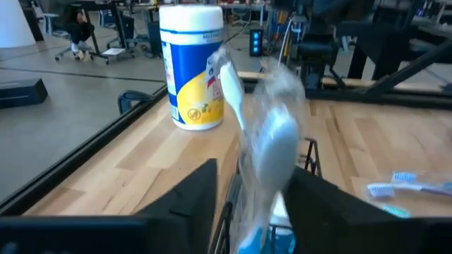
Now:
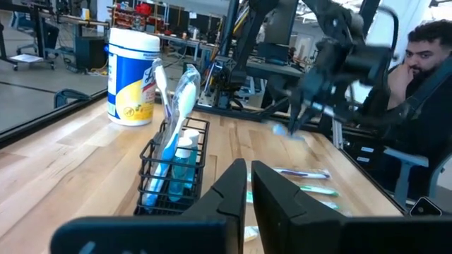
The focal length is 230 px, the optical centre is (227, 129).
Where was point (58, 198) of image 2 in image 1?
out of view
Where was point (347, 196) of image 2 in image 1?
out of view
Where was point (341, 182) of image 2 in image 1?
out of view
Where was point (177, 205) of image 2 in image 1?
out of view
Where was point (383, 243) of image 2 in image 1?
on the gripper
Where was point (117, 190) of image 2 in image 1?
out of view
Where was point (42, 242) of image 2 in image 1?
out of view
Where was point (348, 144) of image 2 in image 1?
out of view
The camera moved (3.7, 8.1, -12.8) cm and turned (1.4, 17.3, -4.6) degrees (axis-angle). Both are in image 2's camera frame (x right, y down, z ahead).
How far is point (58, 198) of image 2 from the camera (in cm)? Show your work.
Same point in image 1: out of view, so can't triangulate
Estimated depth ≈ 29.4 cm
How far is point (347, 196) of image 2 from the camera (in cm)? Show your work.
Same point in image 1: out of view, so can't triangulate
Estimated depth ≈ 43.7 cm
